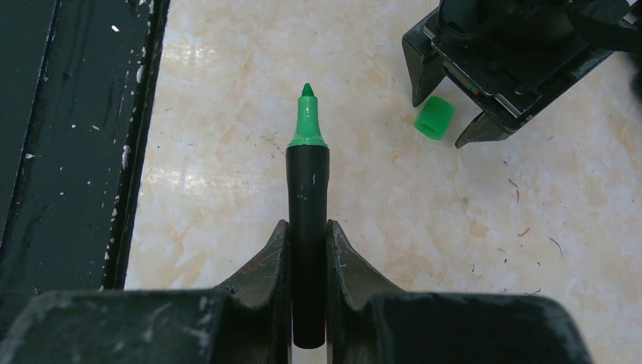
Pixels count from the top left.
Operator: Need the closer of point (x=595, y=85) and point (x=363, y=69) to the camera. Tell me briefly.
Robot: Point (x=363, y=69), it seems.
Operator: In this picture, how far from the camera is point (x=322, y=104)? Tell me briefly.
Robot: I'd estimate 27.3 centimeters.
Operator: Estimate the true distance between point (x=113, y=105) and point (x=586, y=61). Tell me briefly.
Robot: My estimate is 31.2 centimeters.
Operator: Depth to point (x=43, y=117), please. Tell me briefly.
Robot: About 22.4 centimeters from the camera.
